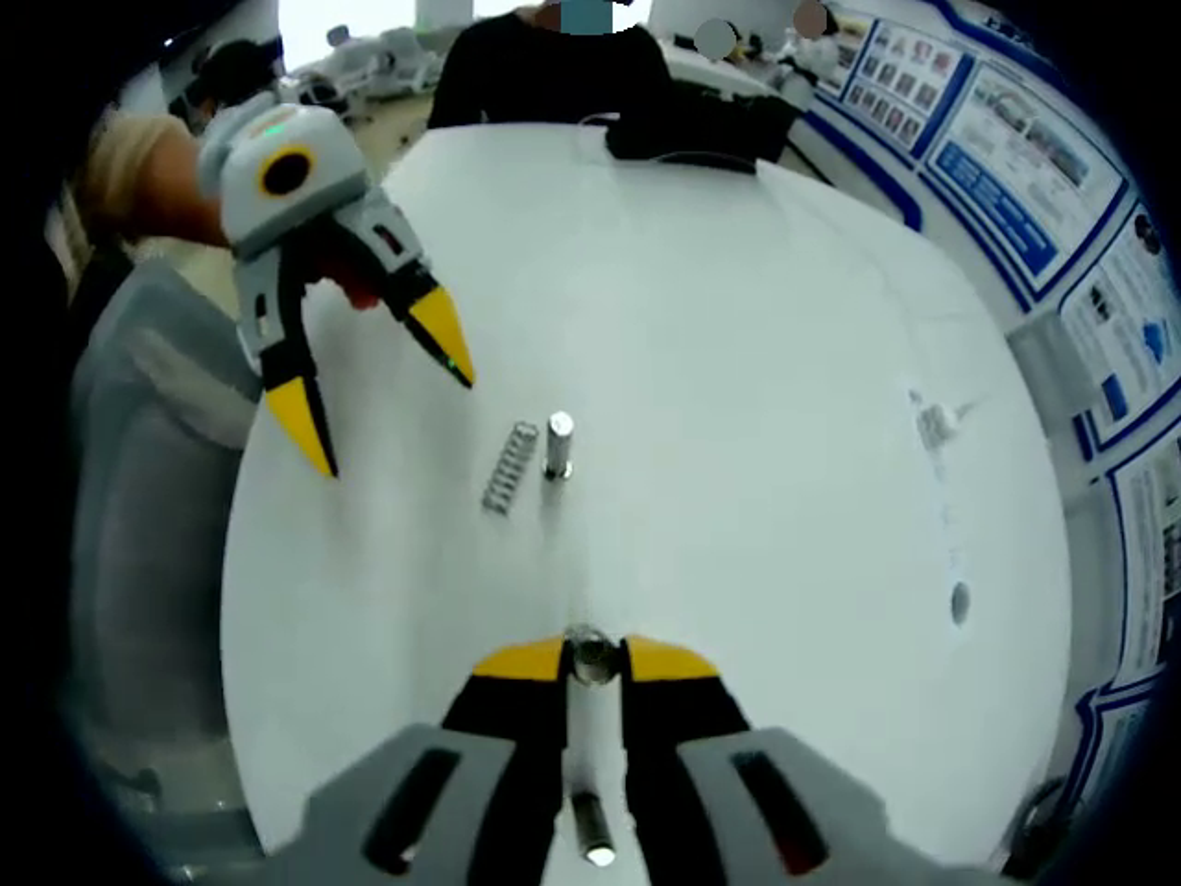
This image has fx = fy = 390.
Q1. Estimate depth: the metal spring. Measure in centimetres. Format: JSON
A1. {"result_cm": 21.1}

